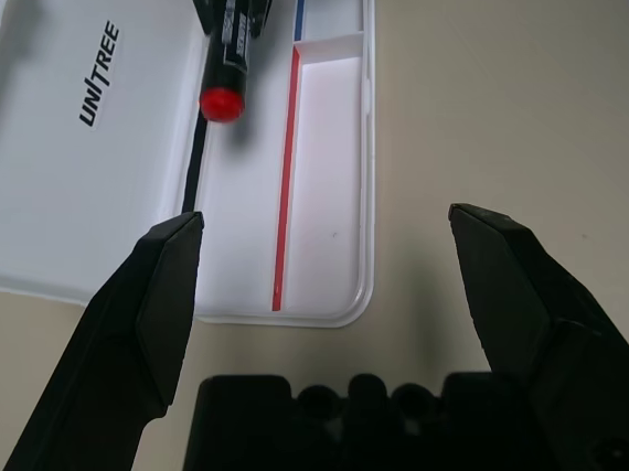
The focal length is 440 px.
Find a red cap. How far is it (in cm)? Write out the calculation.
Location: (220, 104)
Edge pixels: (200, 104), (243, 104)
Size in the image = 243 - 200 = 43 px
Physical size ≈ 1.8 cm
Distance from the camera = focal length * physical size / size in the image = 440 * 1.8 / 43 = 18.4 cm
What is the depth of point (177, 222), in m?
0.11
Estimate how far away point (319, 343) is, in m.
0.18
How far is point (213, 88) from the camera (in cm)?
17.7
